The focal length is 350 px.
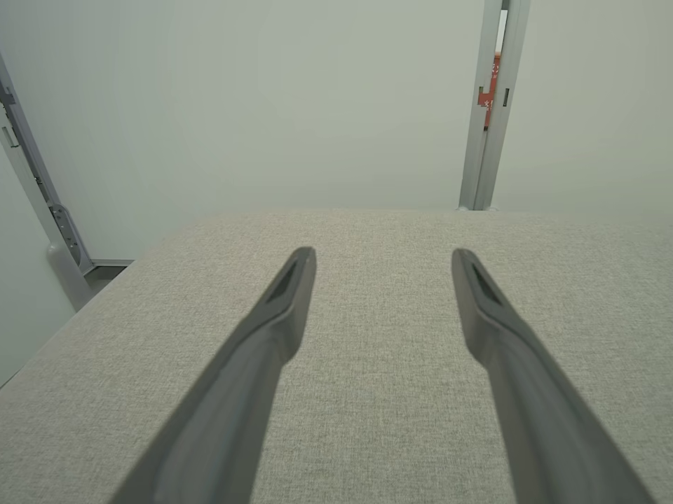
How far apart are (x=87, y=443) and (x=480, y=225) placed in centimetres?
41.9

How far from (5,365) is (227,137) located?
57.9 cm

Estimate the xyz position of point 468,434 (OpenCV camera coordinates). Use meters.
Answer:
(0.080, 0.111, 0.202)

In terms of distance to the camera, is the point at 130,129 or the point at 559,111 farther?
the point at 130,129

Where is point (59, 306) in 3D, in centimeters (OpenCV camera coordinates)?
(-55.8, 11.1, 73.3)

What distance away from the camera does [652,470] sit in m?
0.172

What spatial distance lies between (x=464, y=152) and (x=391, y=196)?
189 millimetres

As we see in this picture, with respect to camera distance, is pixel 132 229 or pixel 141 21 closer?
pixel 141 21

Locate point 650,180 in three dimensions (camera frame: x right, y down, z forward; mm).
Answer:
(716, -162, 685)

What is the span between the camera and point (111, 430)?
23.0cm

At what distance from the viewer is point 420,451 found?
0.649ft

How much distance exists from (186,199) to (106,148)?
20.0 cm

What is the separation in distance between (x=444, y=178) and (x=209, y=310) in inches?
23.78

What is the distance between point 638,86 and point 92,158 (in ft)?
3.937

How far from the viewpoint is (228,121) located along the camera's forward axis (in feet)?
2.448

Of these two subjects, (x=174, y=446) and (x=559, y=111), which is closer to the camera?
(x=174, y=446)

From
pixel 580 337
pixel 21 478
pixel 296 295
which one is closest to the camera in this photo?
pixel 296 295

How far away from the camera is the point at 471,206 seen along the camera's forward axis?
0.777 meters

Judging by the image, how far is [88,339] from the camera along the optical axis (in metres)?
0.309

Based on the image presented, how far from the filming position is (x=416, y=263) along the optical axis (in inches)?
13.67

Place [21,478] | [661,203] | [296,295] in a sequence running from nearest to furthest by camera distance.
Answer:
[296,295], [21,478], [661,203]

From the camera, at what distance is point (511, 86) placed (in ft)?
2.077

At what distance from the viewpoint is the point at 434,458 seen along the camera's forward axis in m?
0.194
